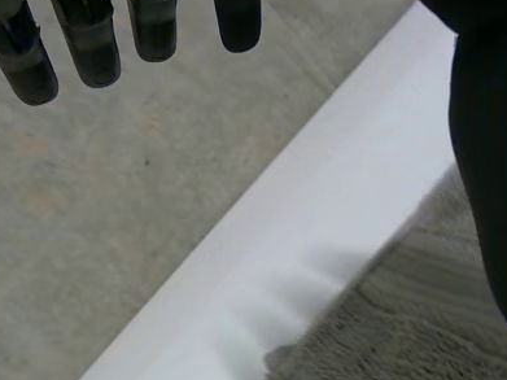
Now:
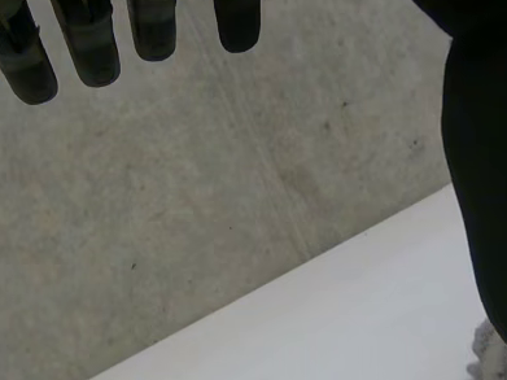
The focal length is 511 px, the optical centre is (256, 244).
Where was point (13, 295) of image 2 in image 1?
[29, 239]
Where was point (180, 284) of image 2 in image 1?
[206, 165]
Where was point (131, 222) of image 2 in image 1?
[125, 113]
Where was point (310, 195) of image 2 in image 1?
[311, 15]
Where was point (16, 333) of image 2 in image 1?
[50, 280]
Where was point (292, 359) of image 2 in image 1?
[382, 167]
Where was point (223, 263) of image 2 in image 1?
[244, 127]
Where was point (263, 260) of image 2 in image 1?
[286, 107]
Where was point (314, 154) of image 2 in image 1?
out of view
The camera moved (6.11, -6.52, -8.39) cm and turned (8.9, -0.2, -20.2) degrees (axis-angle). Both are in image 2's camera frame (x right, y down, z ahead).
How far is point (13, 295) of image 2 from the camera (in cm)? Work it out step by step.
In image 1: (29, 239)
Lens distortion: small
Corrected for the turn = (29, 239) rotated by (-8.9, 0.2, 20.2) degrees = (33, 239)
Disparity in y = 239 − 295 = -56 px
Pixels from centre = 239 − 244 = -5 px
Depth = (focal length × move down − pixels from centre × move ahead) ÷ disparity = (511 × (-6.52) − (-5) × (-8.39)) ÷ (-56) = (-3331.72 − 41.95) ÷ (-56) = -3373.67 ÷ (-56) = 60.2 cm
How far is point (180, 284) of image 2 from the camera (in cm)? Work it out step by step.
In image 1: (206, 165)
Lens distortion: small
Corrected for the turn = (206, 165) rotated by (-8.9, 0.2, 20.2) degrees = (225, 232)
Disparity in y = 232 − 284 = -52 px
Pixels from centre = 232 − 244 = -12 px
Depth = (focal length × move down − pixels from centre × move ahead) ÷ disparity = (511 × (-6.52) − (-12) × (-8.39)) ÷ (-52) = (-3331.72 − 100.68) ÷ (-52) = -3432.4 ÷ (-52) = 66.0 cm
